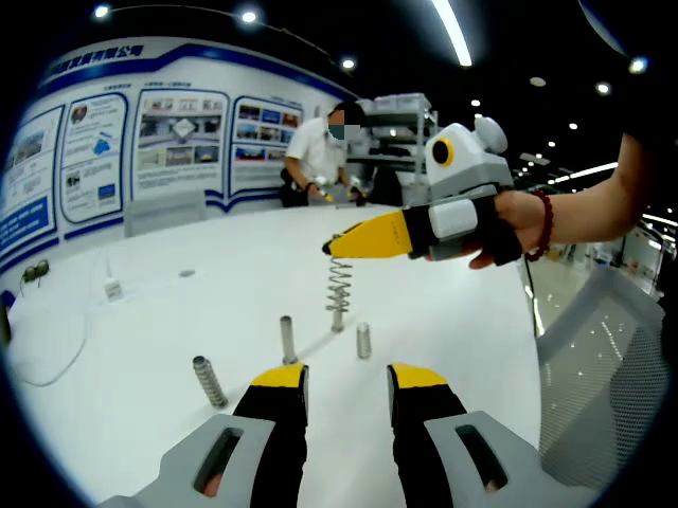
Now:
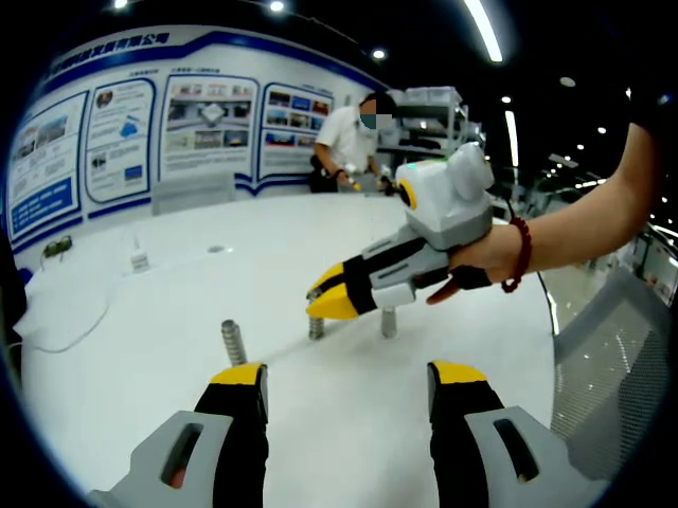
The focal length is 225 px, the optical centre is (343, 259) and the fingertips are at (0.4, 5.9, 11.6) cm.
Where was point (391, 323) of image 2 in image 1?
[366, 344]
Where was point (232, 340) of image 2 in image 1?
[205, 375]
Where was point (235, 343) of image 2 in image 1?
[209, 378]
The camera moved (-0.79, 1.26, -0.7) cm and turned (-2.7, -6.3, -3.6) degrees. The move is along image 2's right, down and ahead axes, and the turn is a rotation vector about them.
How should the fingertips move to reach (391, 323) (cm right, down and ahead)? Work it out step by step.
Same point in image 1: (366, 344)
Lens distortion: too large to triangulate
Estimated depth ≈ 25.0 cm
Right of the camera ≈ 5.6 cm
Down from the camera ≈ 7.4 cm
From the fingertips = (right, down, depth) - fingertips = (5.6, 7.4, 25.0) - (0.4, 5.9, 11.6) = (5.2, 1.5, 13.4) cm
Between the fingers? no
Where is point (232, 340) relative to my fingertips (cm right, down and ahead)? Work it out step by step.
Same point in image 1: (205, 375)
Lens distortion: too large to triangulate
Estimated depth ≈ 15.3 cm
Right of the camera ≈ -8.7 cm
Down from the camera ≈ 6.3 cm
From the fingertips = (right, down, depth) - fingertips = (-8.7, 6.3, 15.3) - (0.4, 5.9, 11.6) = (-9.1, 0.4, 3.7) cm
Between the fingers? no
